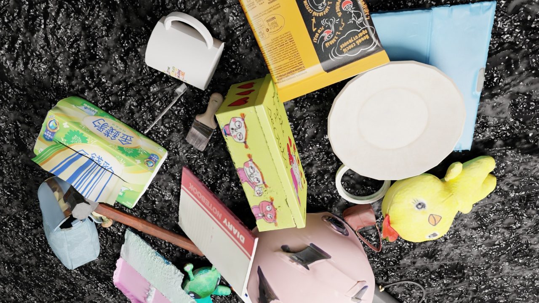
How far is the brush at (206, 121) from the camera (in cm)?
62.4
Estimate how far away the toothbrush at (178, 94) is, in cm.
54.6
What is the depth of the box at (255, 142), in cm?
60.4
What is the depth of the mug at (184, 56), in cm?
54.6
